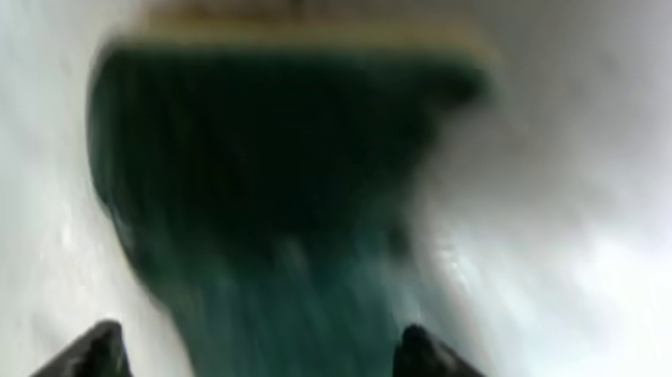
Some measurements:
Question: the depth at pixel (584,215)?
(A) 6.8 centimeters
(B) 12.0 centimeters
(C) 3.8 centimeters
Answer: B

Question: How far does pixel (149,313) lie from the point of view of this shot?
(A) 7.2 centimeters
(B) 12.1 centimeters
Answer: B

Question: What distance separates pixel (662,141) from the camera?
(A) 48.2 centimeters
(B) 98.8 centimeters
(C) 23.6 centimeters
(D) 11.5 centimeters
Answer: D

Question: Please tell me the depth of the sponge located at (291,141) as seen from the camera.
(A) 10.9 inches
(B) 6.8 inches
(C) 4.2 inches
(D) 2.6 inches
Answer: C

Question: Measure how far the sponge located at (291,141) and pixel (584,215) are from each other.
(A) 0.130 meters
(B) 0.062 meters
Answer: B

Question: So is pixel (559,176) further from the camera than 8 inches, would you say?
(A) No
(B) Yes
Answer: A

